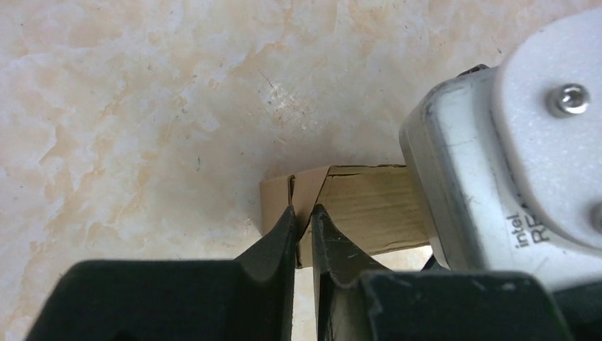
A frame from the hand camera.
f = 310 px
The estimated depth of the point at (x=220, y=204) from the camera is 24.5 cm.
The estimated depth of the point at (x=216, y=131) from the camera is 24.2 cm.
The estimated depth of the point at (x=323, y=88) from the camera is 27.0 cm.
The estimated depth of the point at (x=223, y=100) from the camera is 24.3 cm.
